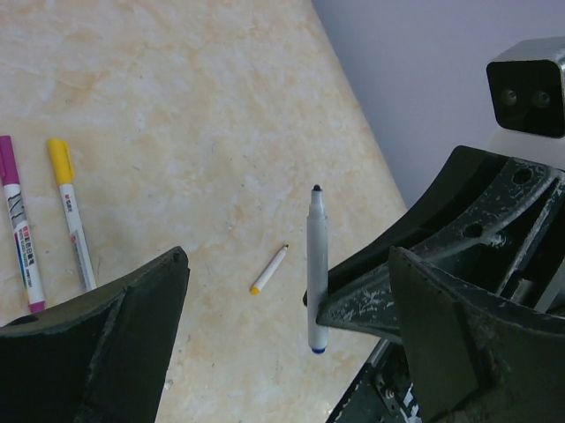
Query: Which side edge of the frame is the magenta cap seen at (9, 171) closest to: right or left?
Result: left
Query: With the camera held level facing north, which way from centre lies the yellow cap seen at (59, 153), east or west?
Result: west
